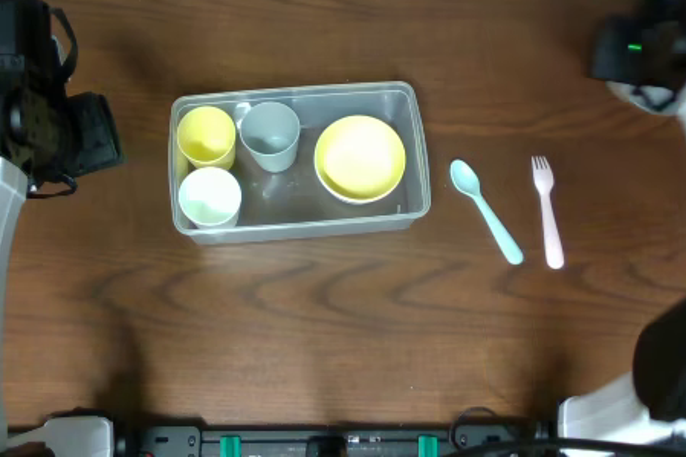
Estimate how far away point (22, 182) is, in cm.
46.7
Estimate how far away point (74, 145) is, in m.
0.60
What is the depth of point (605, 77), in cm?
71.8
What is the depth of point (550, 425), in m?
0.71
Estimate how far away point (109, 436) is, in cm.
68.0
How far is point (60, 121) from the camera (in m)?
0.57
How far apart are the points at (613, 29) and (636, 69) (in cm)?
5.2
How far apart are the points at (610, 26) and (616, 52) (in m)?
0.03
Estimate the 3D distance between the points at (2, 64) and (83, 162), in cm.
14.0
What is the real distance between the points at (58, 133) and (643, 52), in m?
0.54
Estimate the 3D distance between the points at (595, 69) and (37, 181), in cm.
56.0
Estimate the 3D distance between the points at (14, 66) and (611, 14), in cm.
57.1
